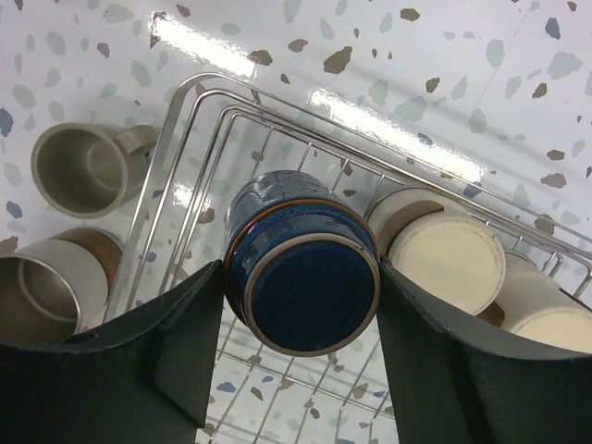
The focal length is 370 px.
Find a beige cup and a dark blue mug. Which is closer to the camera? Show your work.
Beige cup: pixel (89, 166), depth ≈ 28.8 cm
Dark blue mug: pixel (301, 258), depth ≈ 12.4 cm
Compare the depths: 12.4 < 28.8
Closer to the camera: dark blue mug
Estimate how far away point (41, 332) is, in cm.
27.3
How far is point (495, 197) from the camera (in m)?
0.298
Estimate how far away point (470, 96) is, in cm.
27.7
